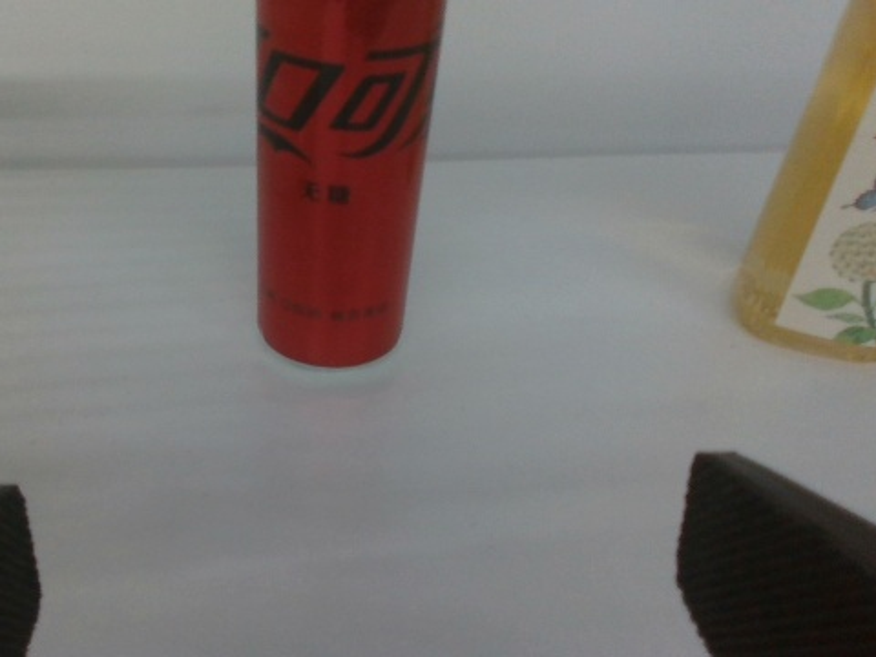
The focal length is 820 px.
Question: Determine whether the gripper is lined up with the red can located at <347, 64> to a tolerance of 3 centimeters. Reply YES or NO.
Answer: NO

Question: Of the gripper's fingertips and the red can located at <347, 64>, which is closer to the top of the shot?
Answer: The red can located at <347, 64> is nearer the top of the shot than the gripper's fingertips.

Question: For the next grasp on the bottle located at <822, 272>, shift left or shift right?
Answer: From what I can see, right.

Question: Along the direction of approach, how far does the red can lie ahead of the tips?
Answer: Approx. 14.4 centimeters.

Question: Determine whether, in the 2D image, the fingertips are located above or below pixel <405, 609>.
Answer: The fingertips appear above pixel <405, 609> in the 2D image.

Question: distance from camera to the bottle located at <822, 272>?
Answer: It's 30.5 centimeters away.

